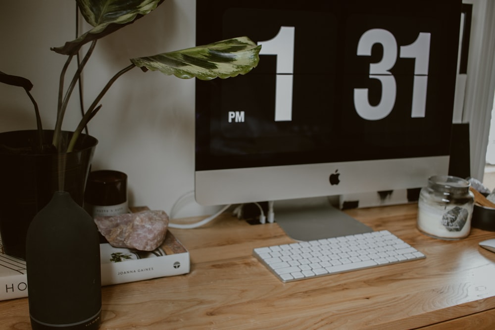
The picture puts the pink stone at a depth of 120 cm.
The distance between the lens and the glass jar with lid is 136 cm.
The camera depth at pixel <278, 185> is 134 cm.
From the lens, pixel <373, 78> is about 138 cm away.
Between the white wireless keyboard and the imac silver stand, the greater distance from the camera belongs to the imac silver stand.
The white wireless keyboard at pixel <334, 256> lies at a distance from the pink stone at pixel <134, 229> of about 34 cm.
The camera is separated from the small leaf at pixel <206, 60> by 109 cm.
The segment joining the small leaf at pixel <206, 60> and the glass jar with lid at pixel <445, 208> has a length of 56 cm.
